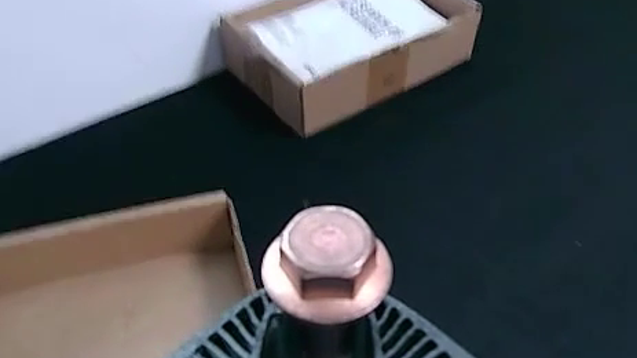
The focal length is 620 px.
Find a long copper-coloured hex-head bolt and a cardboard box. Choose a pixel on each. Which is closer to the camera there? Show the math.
Long copper-coloured hex-head bolt: pixel (325, 273), depth: about 10.5 cm
Cardboard box: pixel (310, 108), depth: about 44.5 cm
Depths: 10.5 < 44.5
Closer to the camera: long copper-coloured hex-head bolt
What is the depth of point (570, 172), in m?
0.474
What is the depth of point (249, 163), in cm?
44.6
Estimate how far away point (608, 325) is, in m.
0.382
